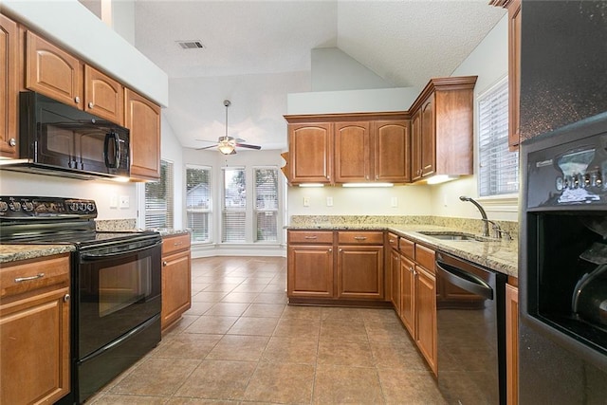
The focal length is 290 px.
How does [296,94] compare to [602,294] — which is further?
[296,94]

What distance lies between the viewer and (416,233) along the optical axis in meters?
2.39

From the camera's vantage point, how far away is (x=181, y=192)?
6309mm

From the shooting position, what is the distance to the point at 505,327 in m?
1.08

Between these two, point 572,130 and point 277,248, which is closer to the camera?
point 572,130

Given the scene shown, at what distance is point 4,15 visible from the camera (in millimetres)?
1569

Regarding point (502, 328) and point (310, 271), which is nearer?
point (502, 328)

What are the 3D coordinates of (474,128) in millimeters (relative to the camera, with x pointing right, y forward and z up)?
(1544, 2592, 667)

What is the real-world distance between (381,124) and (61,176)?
3.16 metres

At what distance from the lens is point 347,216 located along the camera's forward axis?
381 centimetres

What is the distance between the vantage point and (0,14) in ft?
5.07

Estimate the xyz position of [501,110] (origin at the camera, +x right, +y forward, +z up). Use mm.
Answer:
(1522, 2211, 708)

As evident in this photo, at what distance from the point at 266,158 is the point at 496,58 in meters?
5.15

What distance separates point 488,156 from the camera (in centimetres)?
239

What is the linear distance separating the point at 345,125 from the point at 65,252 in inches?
115

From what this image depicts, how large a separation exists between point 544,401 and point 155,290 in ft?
7.78

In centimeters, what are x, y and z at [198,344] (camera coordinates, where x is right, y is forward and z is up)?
(-87, 237, -118)

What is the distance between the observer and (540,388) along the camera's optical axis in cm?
65

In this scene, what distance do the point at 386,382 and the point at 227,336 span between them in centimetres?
139

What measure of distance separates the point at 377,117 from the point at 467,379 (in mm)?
2848

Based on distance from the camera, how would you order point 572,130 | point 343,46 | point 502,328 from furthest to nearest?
point 343,46
point 502,328
point 572,130

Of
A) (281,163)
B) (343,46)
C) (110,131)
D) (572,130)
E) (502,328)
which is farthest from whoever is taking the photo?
(281,163)

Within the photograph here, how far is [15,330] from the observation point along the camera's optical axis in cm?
131
